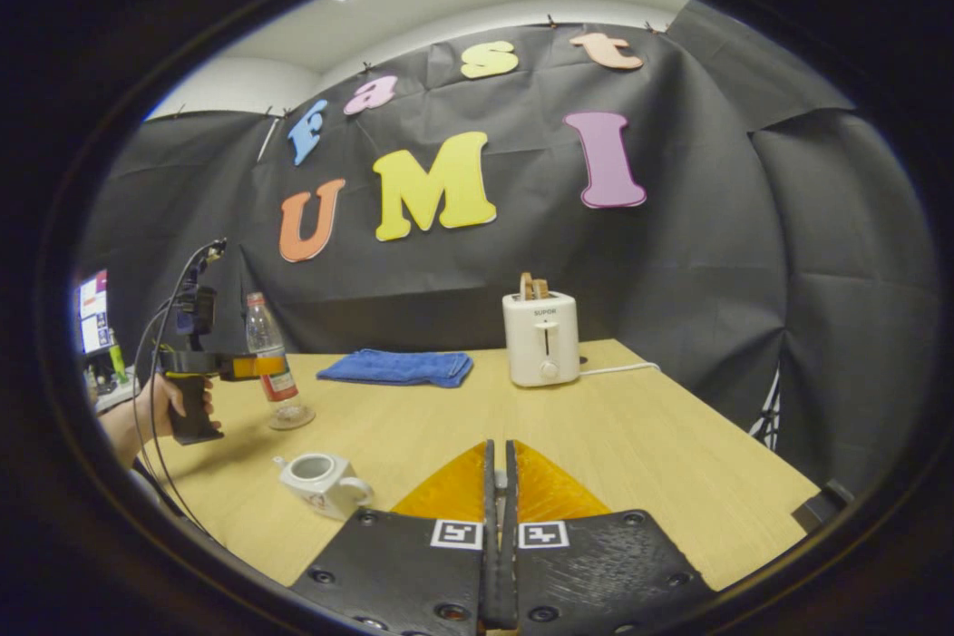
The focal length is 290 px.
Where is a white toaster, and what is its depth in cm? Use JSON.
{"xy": [540, 321], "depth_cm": 46.1}
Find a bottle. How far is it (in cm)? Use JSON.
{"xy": [295, 415], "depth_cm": 35.0}
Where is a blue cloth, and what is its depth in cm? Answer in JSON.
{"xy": [375, 366], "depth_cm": 60.1}
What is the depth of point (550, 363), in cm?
46.9
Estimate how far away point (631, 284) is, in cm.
63.5
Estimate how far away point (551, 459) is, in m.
0.272
